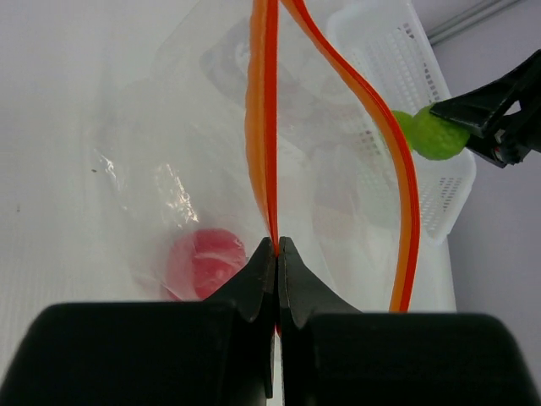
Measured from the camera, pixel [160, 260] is 12.9 inches away.
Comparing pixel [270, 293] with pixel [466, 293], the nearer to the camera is pixel [270, 293].
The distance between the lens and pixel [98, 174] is 12.0 inches.
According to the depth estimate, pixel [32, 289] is 10.3 inches from the camera.
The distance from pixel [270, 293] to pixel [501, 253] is 29.9 inches.
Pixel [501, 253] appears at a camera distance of 26.7 inches.
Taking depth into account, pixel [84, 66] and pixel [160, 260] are 7.8 inches apart.
